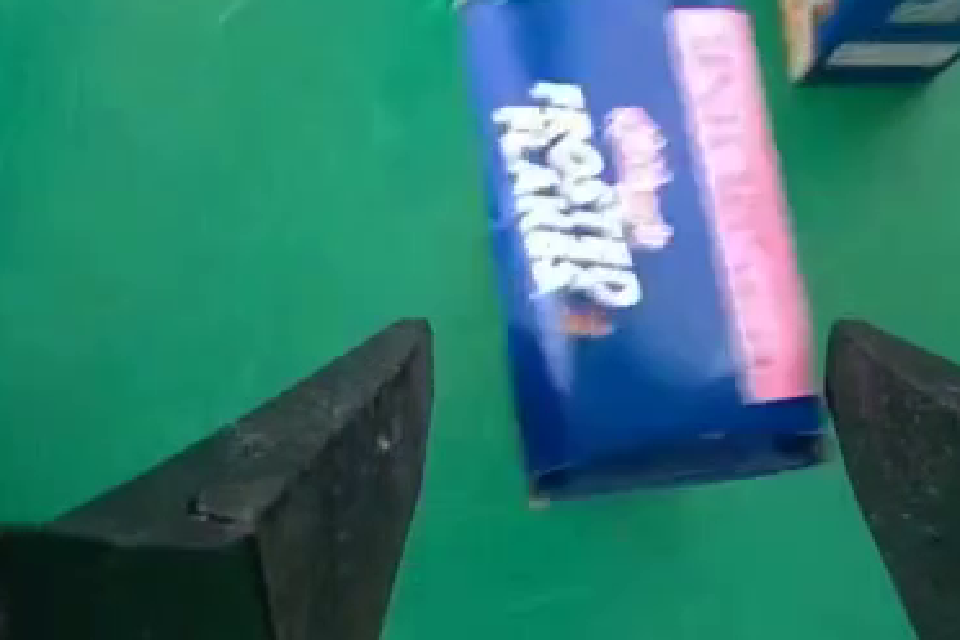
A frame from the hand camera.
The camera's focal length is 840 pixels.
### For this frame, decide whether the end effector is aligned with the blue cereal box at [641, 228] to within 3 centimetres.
Yep

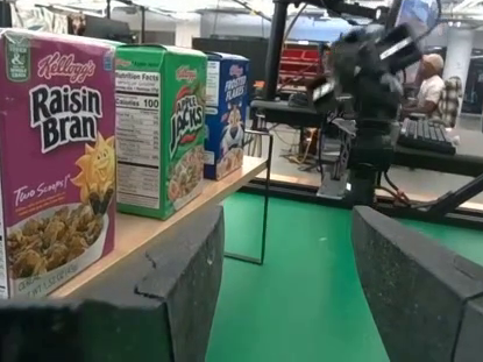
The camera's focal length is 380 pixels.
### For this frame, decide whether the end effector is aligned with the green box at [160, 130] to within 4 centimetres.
Nope

